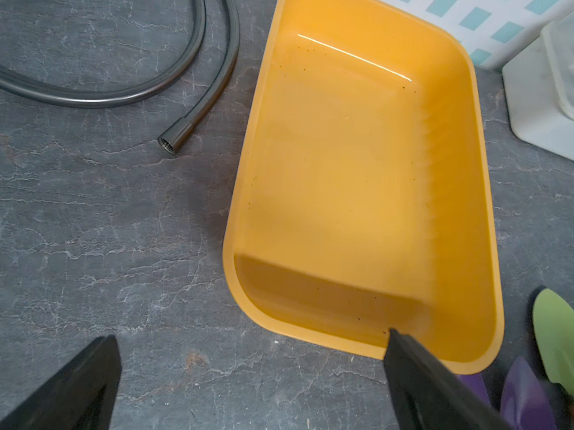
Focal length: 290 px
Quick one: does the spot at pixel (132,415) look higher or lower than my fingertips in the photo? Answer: lower
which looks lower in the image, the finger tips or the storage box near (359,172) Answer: the finger tips
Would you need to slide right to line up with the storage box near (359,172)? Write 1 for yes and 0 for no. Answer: 1
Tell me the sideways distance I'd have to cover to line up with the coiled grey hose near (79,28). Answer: 18.2 centimeters left
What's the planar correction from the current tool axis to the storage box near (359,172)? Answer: 13.1 centimeters right; 4.8 centimeters down
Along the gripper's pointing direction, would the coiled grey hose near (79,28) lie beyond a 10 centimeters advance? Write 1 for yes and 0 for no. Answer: 1
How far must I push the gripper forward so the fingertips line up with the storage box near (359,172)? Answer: 25.0 centimeters
